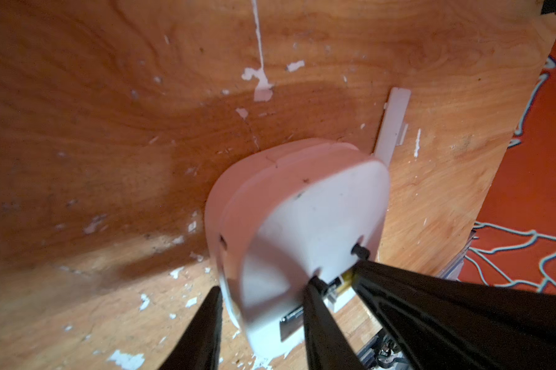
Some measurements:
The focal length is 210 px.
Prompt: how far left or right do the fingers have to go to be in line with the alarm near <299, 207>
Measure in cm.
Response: 1.3 cm right, approximately.

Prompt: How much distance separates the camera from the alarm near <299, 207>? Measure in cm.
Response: 7.4 cm.

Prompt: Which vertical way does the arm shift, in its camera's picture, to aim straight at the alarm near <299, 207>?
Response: Head up to aim at the alarm near <299, 207>.

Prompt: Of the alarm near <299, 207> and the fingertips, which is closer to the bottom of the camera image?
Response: The fingertips are nearer the bottom of the camera image than the alarm near <299, 207>.

